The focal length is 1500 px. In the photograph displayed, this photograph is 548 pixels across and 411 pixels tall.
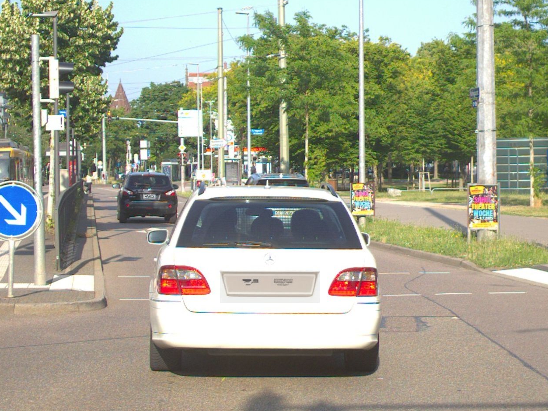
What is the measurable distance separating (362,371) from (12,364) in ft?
9.17

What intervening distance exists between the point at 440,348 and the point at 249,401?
3.52m

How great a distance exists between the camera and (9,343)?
44.6 feet

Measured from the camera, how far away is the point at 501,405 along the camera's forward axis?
9942 mm

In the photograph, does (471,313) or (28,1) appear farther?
(28,1)

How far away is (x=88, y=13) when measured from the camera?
3403 centimetres

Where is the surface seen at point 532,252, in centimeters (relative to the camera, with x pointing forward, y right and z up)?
(2453, 424, -77)

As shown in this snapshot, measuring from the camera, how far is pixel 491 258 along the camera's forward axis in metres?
24.7

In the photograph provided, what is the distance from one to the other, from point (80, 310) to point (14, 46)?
17.9 m

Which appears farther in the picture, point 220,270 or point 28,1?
point 28,1

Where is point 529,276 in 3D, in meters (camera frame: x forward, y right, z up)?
(21.71, 3.72, -1.03)

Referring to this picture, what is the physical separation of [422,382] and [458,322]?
4.40 meters

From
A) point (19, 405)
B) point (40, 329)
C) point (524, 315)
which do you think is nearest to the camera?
point (19, 405)

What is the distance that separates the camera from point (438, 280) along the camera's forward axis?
21064 mm

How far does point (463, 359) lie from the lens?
12517 mm

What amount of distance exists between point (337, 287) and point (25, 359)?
10.3 ft

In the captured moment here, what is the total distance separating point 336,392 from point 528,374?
6.13 feet

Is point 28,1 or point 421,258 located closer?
point 421,258

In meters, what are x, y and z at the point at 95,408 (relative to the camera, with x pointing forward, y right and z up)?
(9.82, -1.17, -1.32)

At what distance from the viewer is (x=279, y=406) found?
9.87m

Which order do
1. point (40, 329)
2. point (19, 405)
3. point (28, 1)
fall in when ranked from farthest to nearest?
point (28, 1) → point (40, 329) → point (19, 405)

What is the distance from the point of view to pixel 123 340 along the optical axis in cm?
1372

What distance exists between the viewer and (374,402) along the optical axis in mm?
10027
